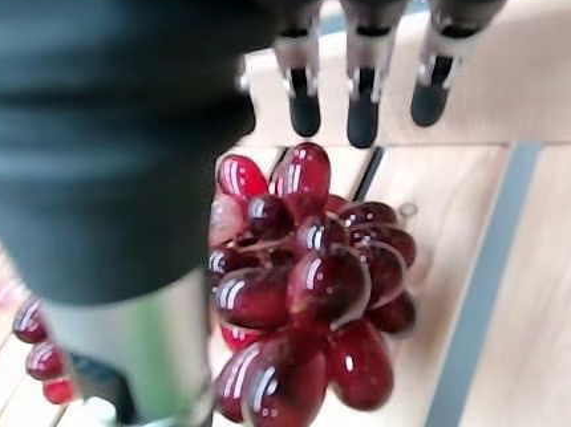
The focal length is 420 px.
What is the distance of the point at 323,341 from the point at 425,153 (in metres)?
0.132

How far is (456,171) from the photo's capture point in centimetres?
20.4

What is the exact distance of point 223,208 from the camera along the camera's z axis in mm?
177

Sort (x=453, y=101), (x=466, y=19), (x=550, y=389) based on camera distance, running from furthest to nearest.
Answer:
(x=453, y=101)
(x=550, y=389)
(x=466, y=19)

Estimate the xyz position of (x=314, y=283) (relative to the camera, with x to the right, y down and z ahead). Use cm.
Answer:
(0.9, 2.1, 12.4)

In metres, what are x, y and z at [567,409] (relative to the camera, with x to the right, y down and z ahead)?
(0.096, 0.067, 0.135)

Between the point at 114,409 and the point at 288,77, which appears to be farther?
the point at 288,77

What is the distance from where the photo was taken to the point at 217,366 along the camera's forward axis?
0.184 m

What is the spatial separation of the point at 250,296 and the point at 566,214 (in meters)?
0.133

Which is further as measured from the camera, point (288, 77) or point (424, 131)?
point (424, 131)

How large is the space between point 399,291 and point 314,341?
0.039m

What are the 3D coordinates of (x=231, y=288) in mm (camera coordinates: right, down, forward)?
(-18, 25, 140)

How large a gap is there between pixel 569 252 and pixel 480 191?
0.153 feet

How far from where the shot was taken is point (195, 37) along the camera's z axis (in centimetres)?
5.0

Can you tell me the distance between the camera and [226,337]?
0.147m

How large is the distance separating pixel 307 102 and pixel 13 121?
0.124 meters

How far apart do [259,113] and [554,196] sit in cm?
15.9

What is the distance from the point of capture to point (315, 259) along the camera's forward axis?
0.129 metres

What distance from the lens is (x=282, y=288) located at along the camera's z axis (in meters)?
0.135

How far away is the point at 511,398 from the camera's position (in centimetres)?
14.4

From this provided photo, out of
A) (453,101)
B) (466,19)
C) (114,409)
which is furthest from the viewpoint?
(453,101)

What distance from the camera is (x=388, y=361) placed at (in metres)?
0.132
